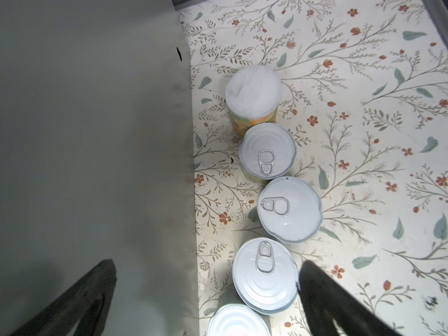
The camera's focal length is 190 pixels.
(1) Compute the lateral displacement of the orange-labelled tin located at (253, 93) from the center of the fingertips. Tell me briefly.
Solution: It's 6.6 centimetres right.
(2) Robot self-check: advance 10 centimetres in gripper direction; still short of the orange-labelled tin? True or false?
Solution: True
